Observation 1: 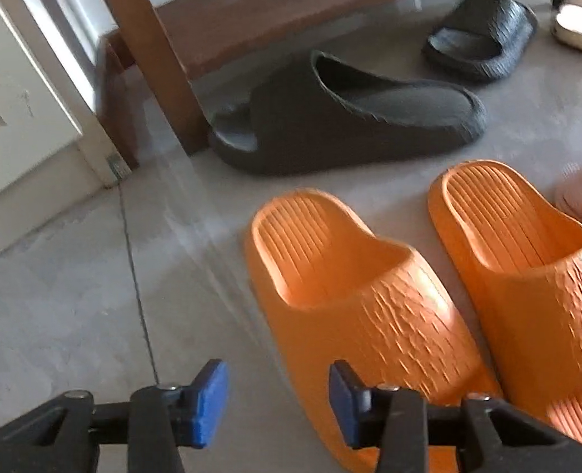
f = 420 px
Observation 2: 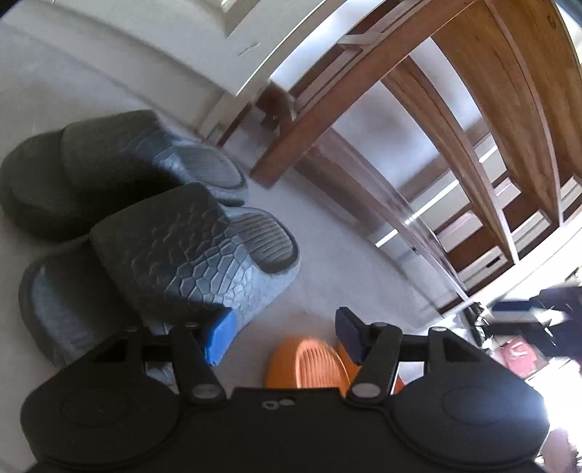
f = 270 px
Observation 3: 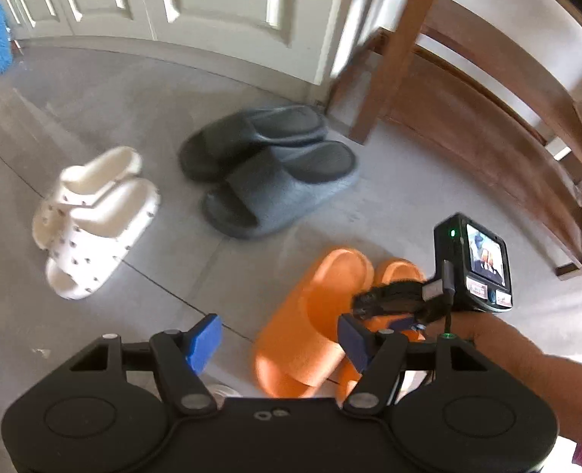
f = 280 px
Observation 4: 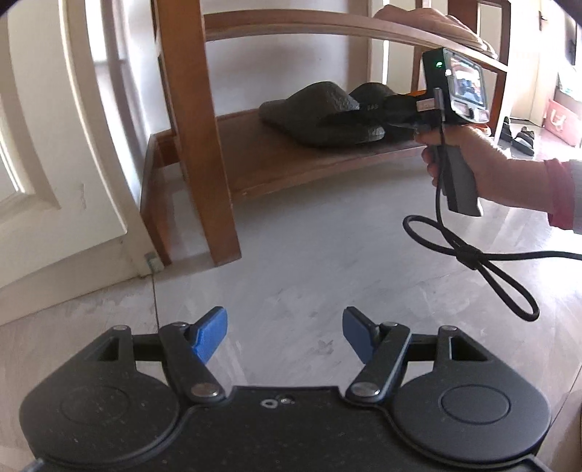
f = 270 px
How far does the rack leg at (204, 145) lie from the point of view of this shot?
around 0.229 m
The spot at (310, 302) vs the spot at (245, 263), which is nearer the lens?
the spot at (310, 302)
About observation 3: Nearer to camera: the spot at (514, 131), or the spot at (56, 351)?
the spot at (56, 351)
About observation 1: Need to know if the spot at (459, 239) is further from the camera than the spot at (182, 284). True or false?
false
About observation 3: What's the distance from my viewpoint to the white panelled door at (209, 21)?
around 0.362 m
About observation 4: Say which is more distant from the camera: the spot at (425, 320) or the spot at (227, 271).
the spot at (227, 271)
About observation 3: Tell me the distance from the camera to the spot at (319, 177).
around 0.442 m
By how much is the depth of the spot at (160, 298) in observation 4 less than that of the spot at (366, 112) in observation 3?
0.144 m
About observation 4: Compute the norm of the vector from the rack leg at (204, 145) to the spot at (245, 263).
around 0.157 m
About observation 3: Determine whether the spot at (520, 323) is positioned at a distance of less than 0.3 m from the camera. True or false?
false
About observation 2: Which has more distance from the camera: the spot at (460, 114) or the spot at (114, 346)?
the spot at (460, 114)
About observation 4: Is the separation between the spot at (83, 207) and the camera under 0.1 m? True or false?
false
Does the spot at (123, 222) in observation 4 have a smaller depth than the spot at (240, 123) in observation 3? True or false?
true
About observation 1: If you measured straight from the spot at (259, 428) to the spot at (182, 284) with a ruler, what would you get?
around 0.131 m
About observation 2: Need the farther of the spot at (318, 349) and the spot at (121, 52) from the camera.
the spot at (121, 52)
